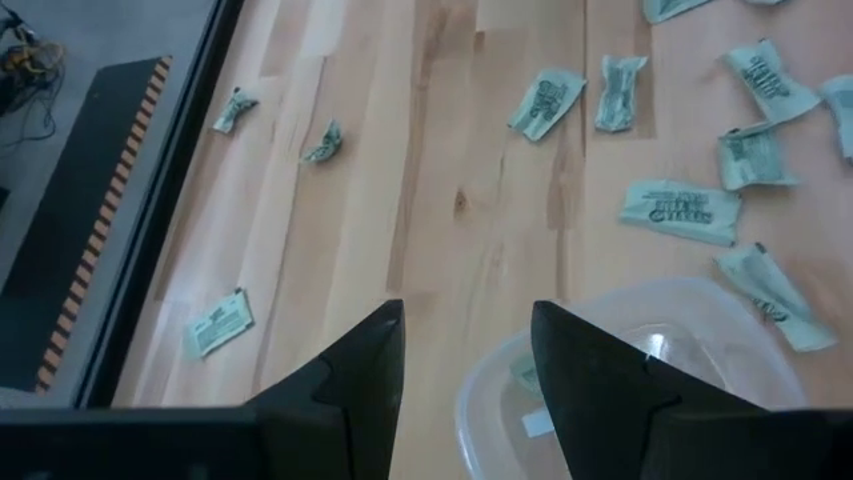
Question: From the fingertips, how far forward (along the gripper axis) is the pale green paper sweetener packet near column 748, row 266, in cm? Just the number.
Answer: 12.0

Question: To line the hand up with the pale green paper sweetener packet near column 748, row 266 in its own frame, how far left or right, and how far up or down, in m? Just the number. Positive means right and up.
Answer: (0.163, -0.036)

